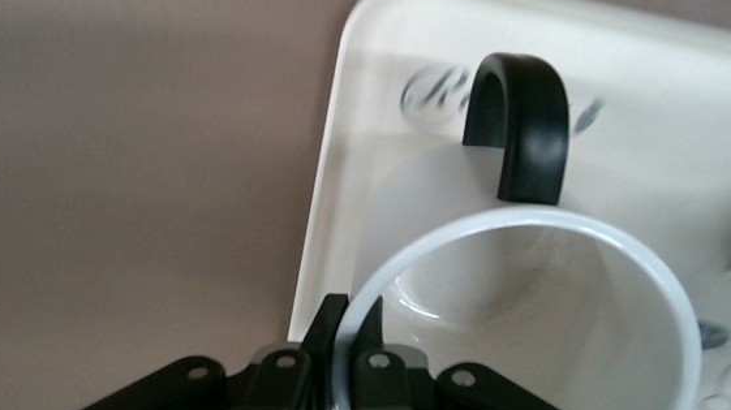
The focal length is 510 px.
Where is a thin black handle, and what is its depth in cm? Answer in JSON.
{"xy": [516, 112], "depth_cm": 12.5}
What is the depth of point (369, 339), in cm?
13.3
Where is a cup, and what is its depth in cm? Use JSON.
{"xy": [490, 266], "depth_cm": 20.4}
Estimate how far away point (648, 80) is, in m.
0.216
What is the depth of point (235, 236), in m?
0.236
